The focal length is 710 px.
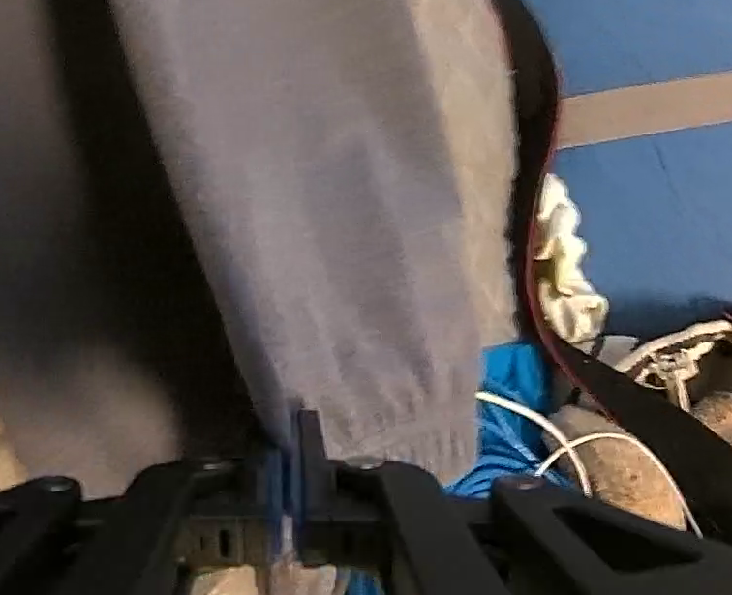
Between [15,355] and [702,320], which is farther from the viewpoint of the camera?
[702,320]

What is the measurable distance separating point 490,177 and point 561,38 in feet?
0.542

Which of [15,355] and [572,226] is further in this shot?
[572,226]

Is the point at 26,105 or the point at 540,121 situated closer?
the point at 26,105

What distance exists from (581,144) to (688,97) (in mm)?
103

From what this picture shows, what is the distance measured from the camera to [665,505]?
0.398m

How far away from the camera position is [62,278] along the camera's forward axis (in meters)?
0.145

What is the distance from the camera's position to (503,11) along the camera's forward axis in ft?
1.666

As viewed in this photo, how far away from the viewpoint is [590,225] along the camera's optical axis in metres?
0.545

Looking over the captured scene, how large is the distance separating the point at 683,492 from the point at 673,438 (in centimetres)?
3.7

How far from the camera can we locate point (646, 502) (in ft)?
1.295

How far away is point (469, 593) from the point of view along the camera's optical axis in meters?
0.062

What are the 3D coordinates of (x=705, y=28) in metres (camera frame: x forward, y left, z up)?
(0.523, -0.291, 0.217)

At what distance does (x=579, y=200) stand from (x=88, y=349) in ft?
1.532

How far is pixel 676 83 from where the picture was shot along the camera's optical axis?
0.528m

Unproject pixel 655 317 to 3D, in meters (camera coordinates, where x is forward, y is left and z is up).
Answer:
(0.542, -0.232, -0.018)

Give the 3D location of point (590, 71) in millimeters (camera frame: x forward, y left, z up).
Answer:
(538, -184, 178)

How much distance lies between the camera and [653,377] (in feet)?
1.624

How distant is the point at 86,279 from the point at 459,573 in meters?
0.111

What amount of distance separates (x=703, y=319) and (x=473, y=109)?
0.262 metres

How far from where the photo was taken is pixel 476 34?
470 millimetres
